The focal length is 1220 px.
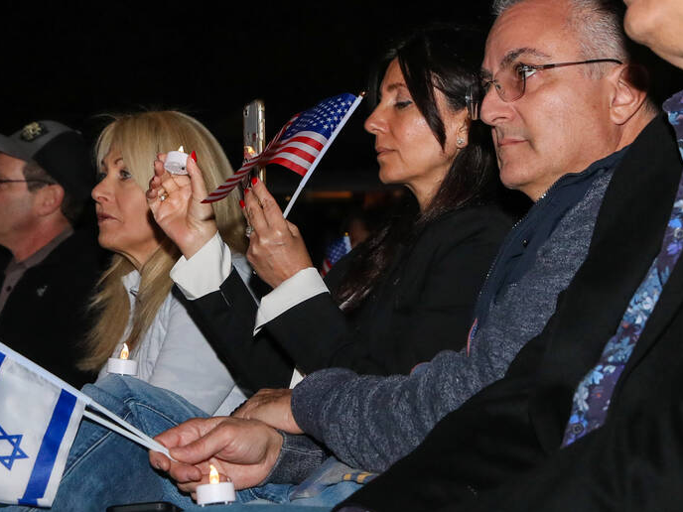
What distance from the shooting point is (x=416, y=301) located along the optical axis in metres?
3.37

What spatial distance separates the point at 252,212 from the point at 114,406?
0.77 meters

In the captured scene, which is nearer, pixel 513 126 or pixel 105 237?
pixel 513 126

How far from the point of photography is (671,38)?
2.12 metres

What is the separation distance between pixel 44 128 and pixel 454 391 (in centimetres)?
380

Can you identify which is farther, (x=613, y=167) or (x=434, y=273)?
(x=434, y=273)

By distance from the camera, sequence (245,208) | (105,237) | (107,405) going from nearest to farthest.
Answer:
(107,405) < (245,208) < (105,237)

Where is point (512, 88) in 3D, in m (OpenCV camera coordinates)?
(0.43, -0.42, 3.09)

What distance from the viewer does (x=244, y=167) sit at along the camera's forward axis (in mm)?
3714

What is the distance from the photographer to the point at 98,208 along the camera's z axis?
15.2 ft

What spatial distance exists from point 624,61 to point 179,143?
2.03 metres

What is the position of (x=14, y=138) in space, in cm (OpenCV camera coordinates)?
(-159, -57, 585)

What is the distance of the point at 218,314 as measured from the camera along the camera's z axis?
3.58 m

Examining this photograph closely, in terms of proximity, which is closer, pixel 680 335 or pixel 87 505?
pixel 680 335

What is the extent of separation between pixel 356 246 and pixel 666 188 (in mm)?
2097

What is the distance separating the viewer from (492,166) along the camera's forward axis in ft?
12.1

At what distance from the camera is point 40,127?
5.87 m

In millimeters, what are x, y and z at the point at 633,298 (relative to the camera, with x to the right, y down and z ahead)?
(479, 69, 2046)

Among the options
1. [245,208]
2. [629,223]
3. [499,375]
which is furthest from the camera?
[245,208]

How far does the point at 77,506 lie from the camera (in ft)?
9.73

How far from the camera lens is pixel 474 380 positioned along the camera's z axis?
8.41ft

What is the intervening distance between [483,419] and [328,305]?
1.05 meters

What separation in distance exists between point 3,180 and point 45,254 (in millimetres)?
470
